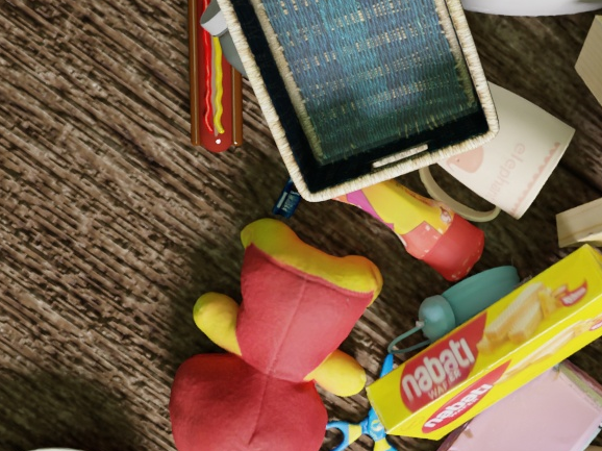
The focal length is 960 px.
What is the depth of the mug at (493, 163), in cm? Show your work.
Endpoints: (530, 101), (457, 213)
True size ≈ 10.3 cm
Apparent size = sqrt((530 - 457)^2 + (213 - 101)^2) = 134 px
Distance from the camera = focal length * true size / apparent size = 960 * 10.3 / 134 = 73.8 cm
